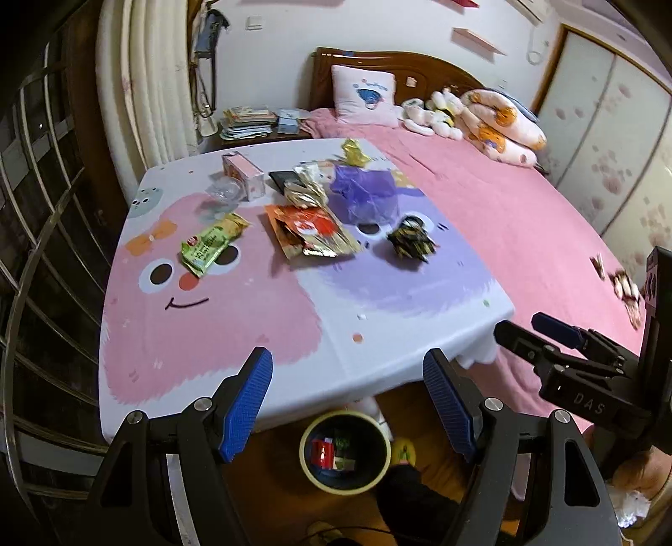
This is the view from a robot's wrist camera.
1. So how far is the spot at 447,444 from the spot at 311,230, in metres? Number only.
0.941
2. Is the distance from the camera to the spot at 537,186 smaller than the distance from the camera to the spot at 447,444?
no
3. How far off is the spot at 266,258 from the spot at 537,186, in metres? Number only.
1.800
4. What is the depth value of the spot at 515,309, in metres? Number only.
0.593
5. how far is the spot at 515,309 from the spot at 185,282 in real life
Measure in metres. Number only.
0.754
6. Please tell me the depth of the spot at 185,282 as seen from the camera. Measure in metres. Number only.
0.335
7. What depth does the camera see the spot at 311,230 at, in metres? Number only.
0.394
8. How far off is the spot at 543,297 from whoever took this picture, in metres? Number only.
0.642
